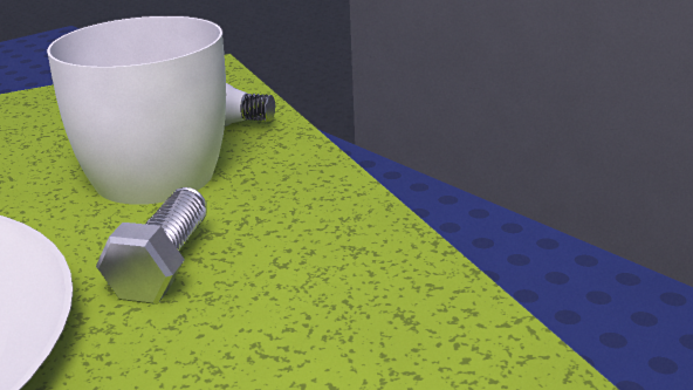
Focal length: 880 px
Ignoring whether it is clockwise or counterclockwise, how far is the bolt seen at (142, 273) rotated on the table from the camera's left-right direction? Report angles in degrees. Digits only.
77
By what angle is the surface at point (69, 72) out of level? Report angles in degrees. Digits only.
90
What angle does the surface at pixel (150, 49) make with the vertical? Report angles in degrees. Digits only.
1
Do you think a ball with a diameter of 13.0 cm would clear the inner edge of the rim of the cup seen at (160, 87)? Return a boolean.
false
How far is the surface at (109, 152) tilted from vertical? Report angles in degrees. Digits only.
9
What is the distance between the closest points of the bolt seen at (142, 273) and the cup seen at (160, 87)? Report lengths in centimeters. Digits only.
2.7
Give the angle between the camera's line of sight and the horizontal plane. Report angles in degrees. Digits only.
27
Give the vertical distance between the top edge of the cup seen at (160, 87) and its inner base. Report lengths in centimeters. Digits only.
7.7
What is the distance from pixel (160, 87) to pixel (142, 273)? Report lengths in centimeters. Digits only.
10.1
